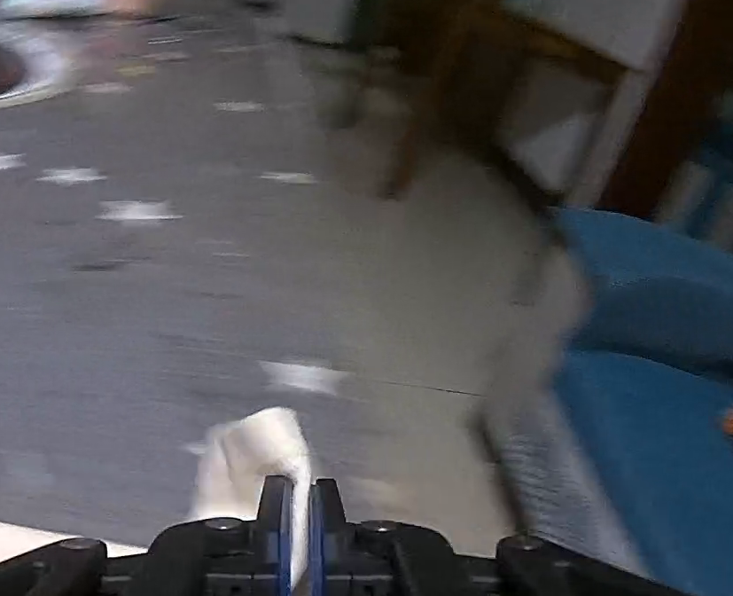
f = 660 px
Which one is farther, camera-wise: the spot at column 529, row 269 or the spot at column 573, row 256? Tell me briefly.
Farther: the spot at column 529, row 269
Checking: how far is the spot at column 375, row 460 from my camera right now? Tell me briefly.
Depth: 22.8cm.
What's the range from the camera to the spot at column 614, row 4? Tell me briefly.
Estimated at 233.6cm.
